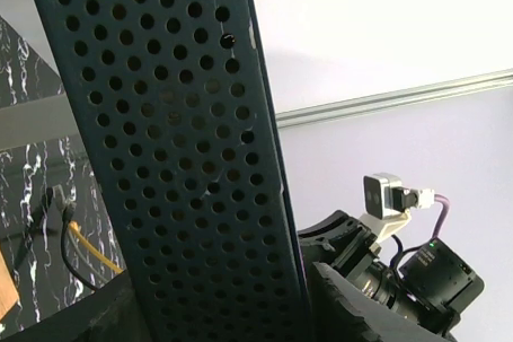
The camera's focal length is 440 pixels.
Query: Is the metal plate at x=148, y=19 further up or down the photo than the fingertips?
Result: up
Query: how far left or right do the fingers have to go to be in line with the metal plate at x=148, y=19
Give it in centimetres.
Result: 1.7 centimetres left
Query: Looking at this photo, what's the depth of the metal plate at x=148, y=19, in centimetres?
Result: 8.8 centimetres
